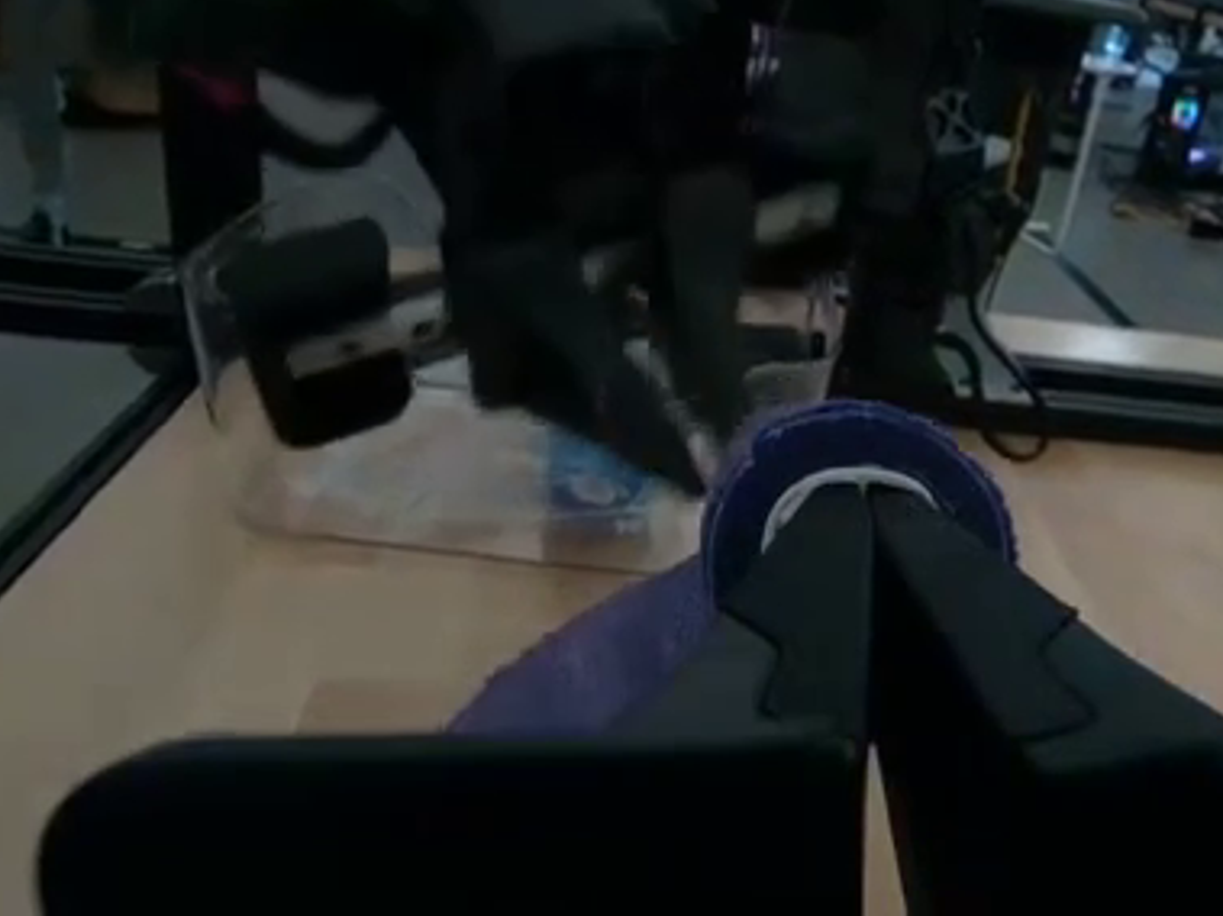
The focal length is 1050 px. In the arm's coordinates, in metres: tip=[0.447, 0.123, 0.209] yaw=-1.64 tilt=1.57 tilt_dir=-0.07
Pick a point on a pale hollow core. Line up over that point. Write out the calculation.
Pale hollow core: at (837, 482)
Where the gripper would land: (863, 517)
Error right in the picture ≈ -0.004 m
Error up in the picture ≈ -0.004 m
Picture right, in the arm's axes = (cos(yaw), sin(yaw)) = (cos(-1.64), sin(-1.64)) = (-0.069, -0.998)
Picture up, in the arm's axes = (-sin(yaw), cos(yaw)) = (0.998, -0.069)
Move = error right × picture right + error up × picture up = -0.004 × (-0.069, -0.998) + (-0.004) × (0.998, -0.069) = (-0.004, 0.004) m
Goal = tip + move = (0.447, 0.123) + (-0.004, 0.004) = (0.443, 0.127) m
Distance to move = √((-0.004)² + 0.004²) = 0.006 m
Lined up already (within 0.02 m)? 0.006 < 0.02, so yes
